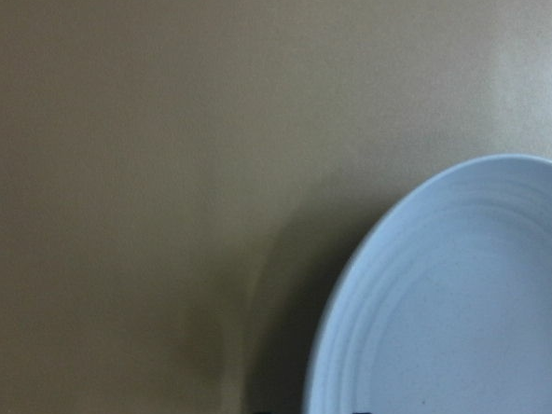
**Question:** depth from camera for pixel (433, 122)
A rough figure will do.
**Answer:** 221 mm

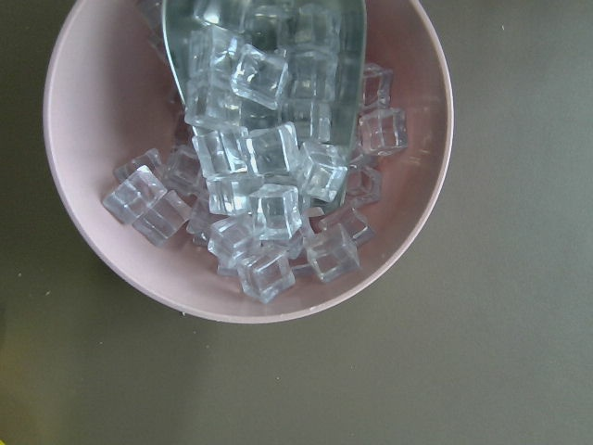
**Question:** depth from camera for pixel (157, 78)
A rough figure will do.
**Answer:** 269 mm

